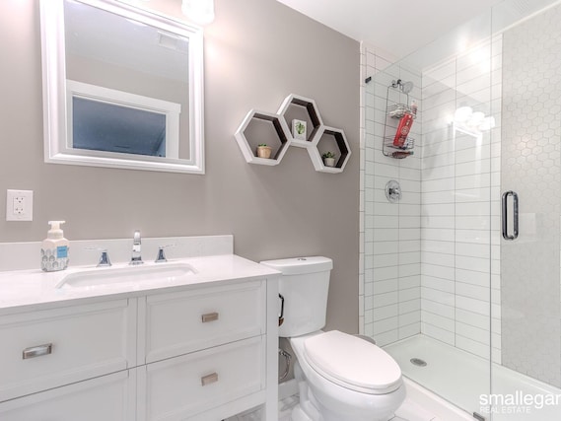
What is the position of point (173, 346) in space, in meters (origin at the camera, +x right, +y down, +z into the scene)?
(-0.33, 0.42, 0.88)

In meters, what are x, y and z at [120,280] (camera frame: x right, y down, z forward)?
(-0.61, 0.27, 1.10)

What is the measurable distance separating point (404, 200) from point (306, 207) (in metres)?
0.96

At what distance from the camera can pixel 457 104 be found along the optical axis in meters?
2.01

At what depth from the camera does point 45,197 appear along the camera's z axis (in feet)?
3.68

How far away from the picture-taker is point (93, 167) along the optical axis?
3.91ft

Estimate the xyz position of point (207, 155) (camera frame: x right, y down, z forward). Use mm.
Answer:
(-359, -274, 1419)

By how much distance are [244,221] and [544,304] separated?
183 cm

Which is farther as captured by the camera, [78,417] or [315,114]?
[315,114]

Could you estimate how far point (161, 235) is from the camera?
131cm

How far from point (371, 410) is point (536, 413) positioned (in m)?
1.15

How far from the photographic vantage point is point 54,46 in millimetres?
1134

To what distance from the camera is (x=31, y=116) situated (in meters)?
1.10

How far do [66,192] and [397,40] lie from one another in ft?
7.20

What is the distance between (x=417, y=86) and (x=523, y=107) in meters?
0.71

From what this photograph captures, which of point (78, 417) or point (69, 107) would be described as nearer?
point (78, 417)

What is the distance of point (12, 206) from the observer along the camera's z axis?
1068 millimetres

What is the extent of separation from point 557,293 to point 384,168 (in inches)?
49.4

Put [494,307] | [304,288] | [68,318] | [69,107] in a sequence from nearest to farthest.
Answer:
[68,318] < [69,107] < [304,288] < [494,307]

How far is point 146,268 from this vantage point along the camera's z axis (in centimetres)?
116

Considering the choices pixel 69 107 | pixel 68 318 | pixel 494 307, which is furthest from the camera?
pixel 494 307

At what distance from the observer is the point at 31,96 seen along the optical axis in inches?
43.5

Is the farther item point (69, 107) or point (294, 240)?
point (294, 240)
